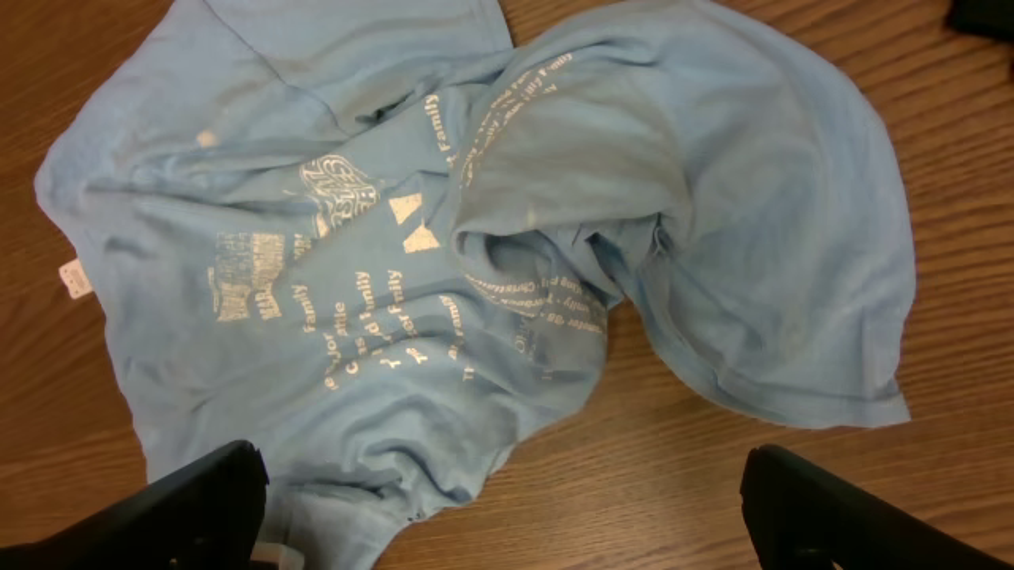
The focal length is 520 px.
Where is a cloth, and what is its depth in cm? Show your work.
Pixel: (365, 197)
Endpoints: (94, 285), (913, 285)
Span in pixels = 913 - 94 = 819 px
Physical span ≈ 53.9 cm
Depth = focal length × physical span / span in pixels = 520 × 53.9 / 819 = 34.2 cm
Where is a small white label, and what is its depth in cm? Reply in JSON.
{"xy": [72, 271], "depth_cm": 39.0}
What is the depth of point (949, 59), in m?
0.254
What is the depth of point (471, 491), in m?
0.344
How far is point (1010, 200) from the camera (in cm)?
25.7
